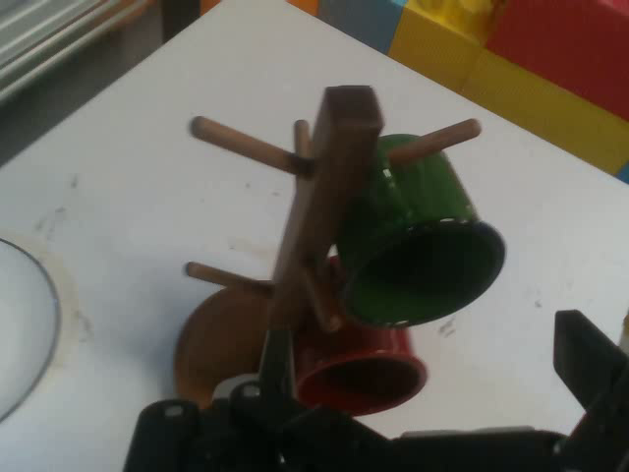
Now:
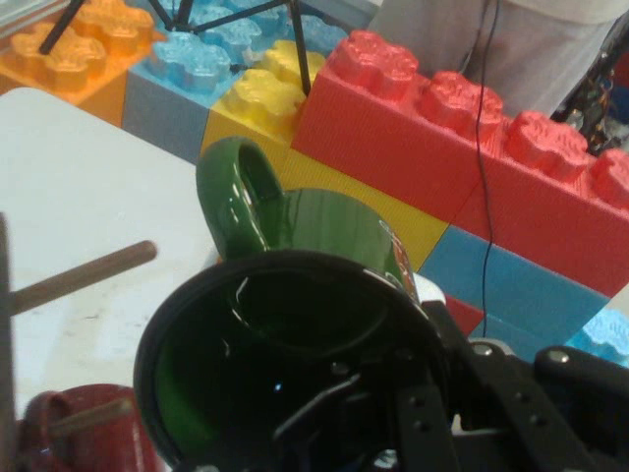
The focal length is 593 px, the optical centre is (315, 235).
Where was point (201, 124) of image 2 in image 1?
[393, 22]
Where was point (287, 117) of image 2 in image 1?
[482, 14]
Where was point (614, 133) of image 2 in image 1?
out of view
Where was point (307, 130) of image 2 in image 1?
[505, 28]
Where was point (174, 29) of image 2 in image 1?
out of view
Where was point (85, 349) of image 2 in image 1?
hidden
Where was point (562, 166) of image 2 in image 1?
out of view
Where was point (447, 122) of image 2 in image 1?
out of view
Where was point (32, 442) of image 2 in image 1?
hidden
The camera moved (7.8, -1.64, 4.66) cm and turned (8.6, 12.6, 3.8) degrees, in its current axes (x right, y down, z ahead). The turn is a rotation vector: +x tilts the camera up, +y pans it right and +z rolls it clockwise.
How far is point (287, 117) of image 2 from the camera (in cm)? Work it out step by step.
In image 1: (482, 14)
Lens distortion: small
With the camera's turn undone = (482, 14) rotated by (-8.6, -12.6, -3.8) degrees = (332, 111)
Disparity in x = 332 − 287 = 45 px
Pixels from centre = 332 − 315 = 17 px
Depth = (focal length × move right − pixels from centre × move ahead) / disparity = (593 × 7.8 − 17 × 4.66) / 45 = (4625.4 − 79.22) / 45 = 4546.18 / 45 = 101.0 cm
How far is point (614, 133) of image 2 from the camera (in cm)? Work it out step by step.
In image 1: out of view, so can't triangulate
Depth by eye ≈ 252.3 cm
